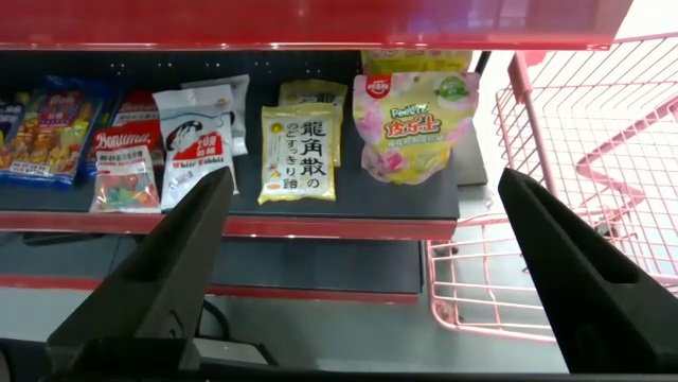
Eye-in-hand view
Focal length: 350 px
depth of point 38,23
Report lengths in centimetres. 22.2 centimetres
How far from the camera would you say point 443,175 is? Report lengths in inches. 24.5 inches
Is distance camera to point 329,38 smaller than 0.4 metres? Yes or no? yes
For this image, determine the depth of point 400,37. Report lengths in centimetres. 22.0 centimetres
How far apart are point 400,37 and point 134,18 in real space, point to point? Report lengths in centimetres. 17.0 centimetres
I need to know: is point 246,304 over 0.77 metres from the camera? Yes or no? yes
